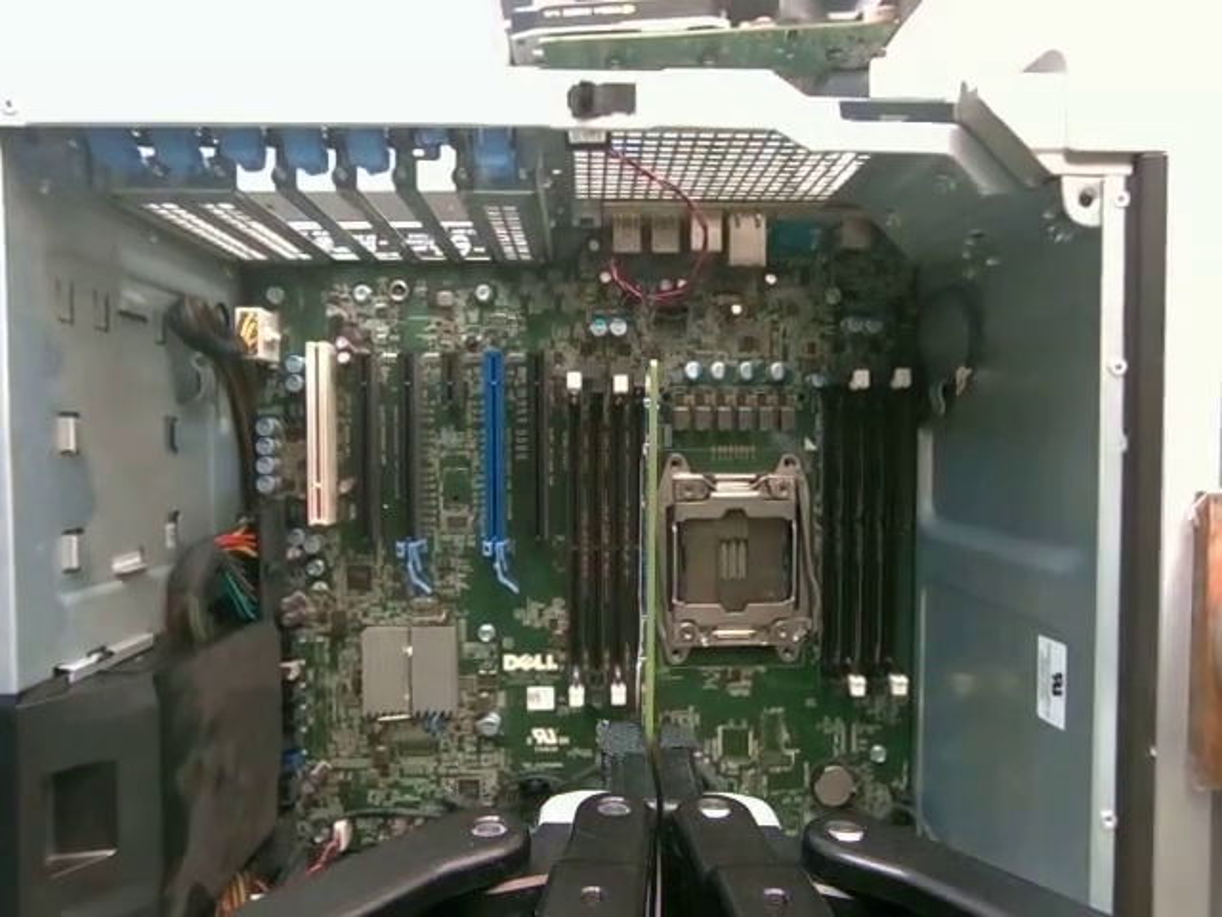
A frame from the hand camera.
**Toward the motherboard at <579, 505>: must the blue slot strip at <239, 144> shift left or right in the frame?
[A] left [B] right**
B

**To place the square chip socket at the blue slot strip, which direction across the image would it travel, left or right?
[A] left [B] right**
A

**At a 70 cm opening, is the motherboard at <579, 505> too wide for the gripper fingers?
[A] Yes [B] No**
B

**Is the square chip socket down or up from the blue slot strip as it appears in the image?
[A] up [B] down**
B

**Quick one: is the blue slot strip closer to the lens than the motherboard at <579, 505>, or farther?
[A] closer [B] farther**
A

